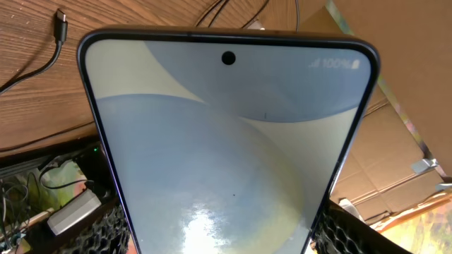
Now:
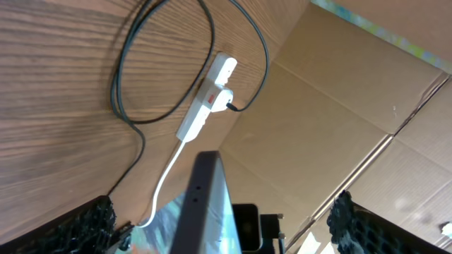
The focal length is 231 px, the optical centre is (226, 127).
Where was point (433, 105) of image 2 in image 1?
[370, 118]
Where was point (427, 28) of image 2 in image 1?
[390, 63]
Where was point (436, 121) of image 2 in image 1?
[368, 129]
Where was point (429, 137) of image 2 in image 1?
[359, 139]
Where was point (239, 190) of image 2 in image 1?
hidden
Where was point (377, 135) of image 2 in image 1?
hidden
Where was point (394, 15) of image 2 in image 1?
[376, 45]
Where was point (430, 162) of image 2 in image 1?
[352, 156]
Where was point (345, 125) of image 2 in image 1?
hidden
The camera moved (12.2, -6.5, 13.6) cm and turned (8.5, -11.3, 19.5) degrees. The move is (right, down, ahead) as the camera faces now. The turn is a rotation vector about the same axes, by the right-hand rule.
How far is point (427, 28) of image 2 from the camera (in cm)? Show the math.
Match in image 1: (390, 63)
Lens distortion: small
Without the rotation = (390, 63) rotated by (-8.5, 11.3, -19.5) degrees = (427, 26)
Disparity in y = 26 - 28 = -2 px, too small to triangulate
Estimated depth ≈ 48.9 cm
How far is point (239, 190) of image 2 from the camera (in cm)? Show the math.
Match in image 1: hidden, so can't triangulate
Estimated depth ≈ 90.9 cm
